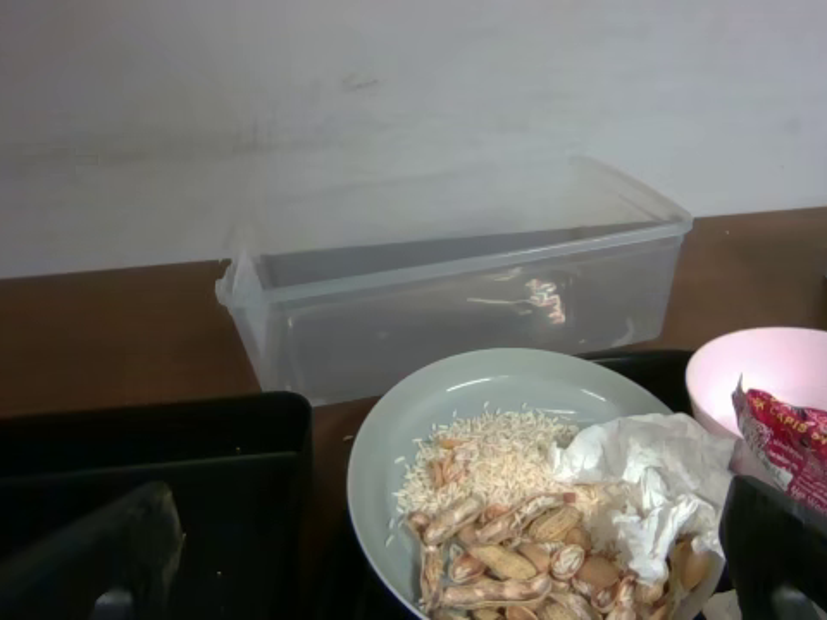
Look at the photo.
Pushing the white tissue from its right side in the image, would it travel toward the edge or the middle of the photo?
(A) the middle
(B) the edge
A
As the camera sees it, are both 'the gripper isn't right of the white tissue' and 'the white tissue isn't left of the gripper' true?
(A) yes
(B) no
A
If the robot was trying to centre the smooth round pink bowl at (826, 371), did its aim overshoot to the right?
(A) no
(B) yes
A
